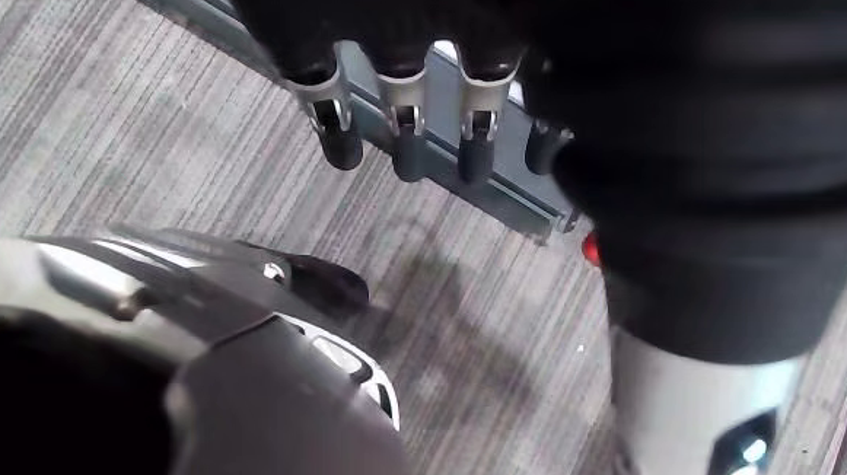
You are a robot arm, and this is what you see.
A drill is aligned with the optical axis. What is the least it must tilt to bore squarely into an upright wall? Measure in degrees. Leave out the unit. 83
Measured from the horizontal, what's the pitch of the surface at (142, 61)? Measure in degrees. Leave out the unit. 0
